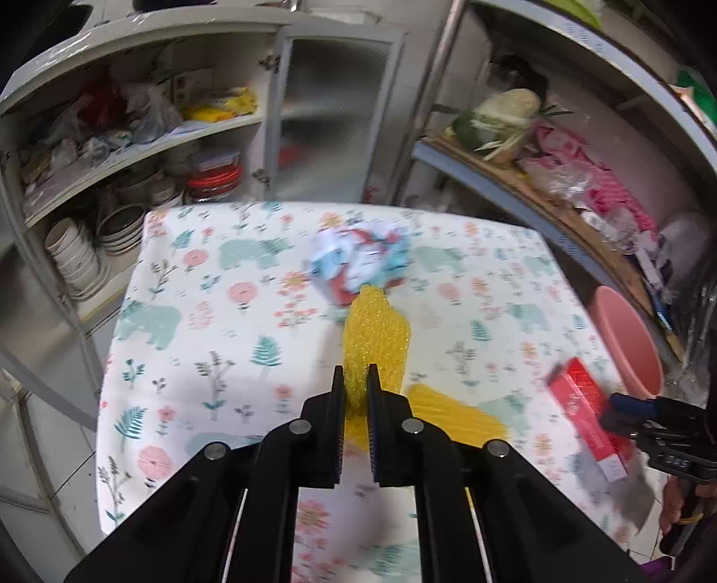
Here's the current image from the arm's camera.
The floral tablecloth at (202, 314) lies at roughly 7.0 in from the camera.
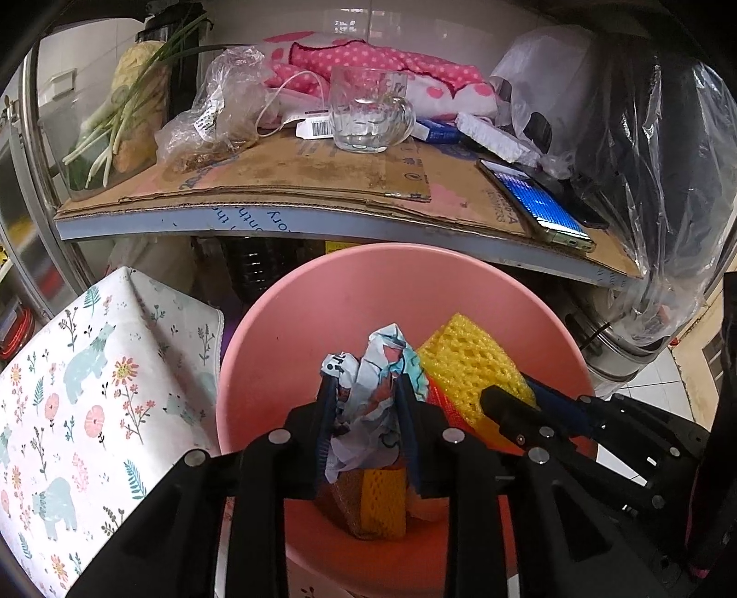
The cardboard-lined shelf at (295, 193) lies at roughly 8.3 in from the camera.
